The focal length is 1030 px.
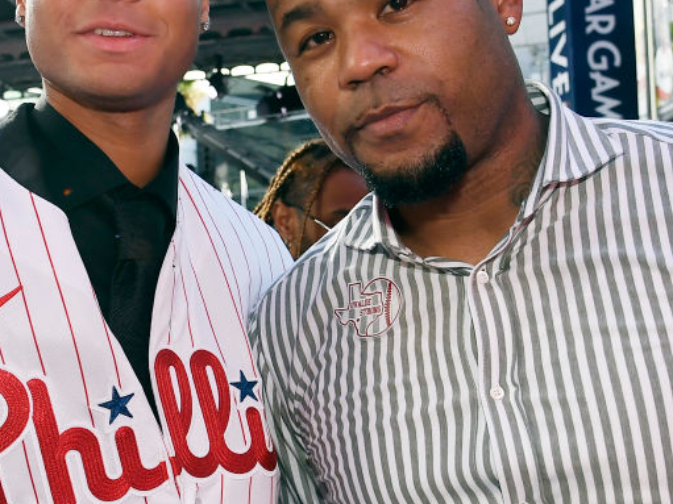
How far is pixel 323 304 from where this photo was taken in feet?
6.70

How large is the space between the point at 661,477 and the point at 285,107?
634 inches

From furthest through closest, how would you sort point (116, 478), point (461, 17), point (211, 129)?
1. point (211, 129)
2. point (461, 17)
3. point (116, 478)

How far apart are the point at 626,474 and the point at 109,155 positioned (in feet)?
3.55

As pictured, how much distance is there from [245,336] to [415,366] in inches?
13.8

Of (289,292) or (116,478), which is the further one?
(289,292)

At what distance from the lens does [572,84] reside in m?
7.45

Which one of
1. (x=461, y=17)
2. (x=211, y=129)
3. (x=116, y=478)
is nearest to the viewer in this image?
(x=116, y=478)

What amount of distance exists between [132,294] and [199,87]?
28517mm

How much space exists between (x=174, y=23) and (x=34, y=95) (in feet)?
61.8

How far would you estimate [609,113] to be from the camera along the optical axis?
738 centimetres

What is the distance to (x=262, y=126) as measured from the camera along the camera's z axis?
21822 millimetres

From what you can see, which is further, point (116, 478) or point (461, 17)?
point (461, 17)

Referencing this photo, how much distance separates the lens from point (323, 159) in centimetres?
389

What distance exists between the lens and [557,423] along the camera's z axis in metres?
1.74

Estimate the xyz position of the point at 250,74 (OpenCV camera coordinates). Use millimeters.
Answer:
(-1699, -3524, 20311)

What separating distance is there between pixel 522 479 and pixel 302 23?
3.11ft

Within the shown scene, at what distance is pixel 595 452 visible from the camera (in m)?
1.71

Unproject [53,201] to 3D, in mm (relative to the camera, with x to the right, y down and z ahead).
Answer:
(-492, -87, 1775)

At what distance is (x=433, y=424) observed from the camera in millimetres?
1823

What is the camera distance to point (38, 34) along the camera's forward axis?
1.88 meters

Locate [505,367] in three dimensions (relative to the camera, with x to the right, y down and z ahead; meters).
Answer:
(0.29, 0.20, 1.79)
